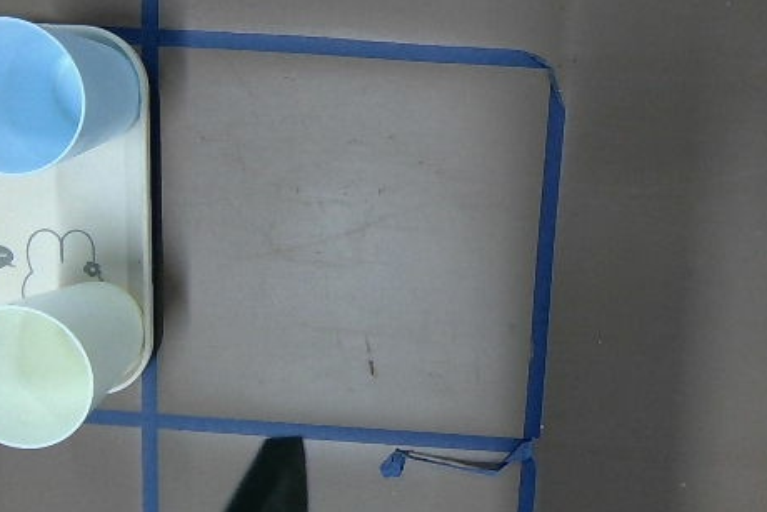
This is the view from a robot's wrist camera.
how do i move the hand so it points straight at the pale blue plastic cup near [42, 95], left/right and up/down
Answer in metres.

left by 0.274 m / up by 0.069 m

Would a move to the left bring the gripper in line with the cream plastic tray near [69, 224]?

yes

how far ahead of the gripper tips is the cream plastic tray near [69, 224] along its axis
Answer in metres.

0.311 m

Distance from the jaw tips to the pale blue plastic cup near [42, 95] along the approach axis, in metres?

0.296 m

